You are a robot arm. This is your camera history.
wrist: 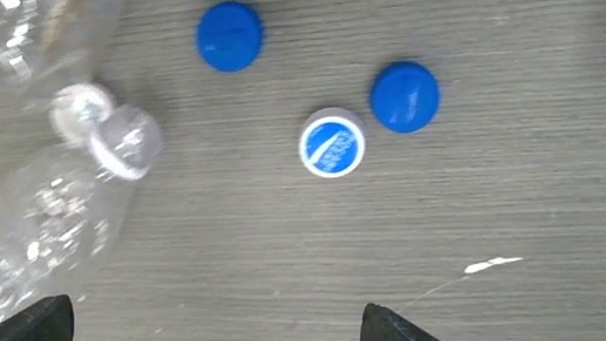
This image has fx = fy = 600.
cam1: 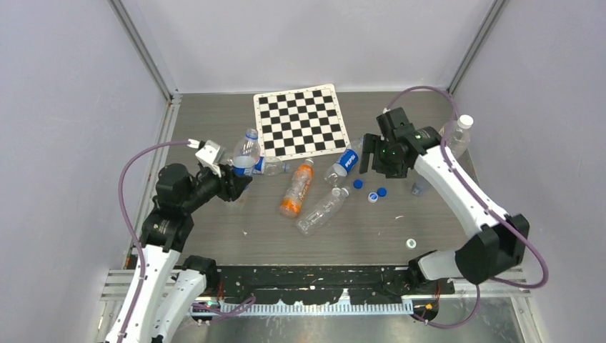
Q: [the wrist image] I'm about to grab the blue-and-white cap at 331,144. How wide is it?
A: roughly 0.030 m
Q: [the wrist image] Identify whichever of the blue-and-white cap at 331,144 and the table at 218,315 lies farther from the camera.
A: the table
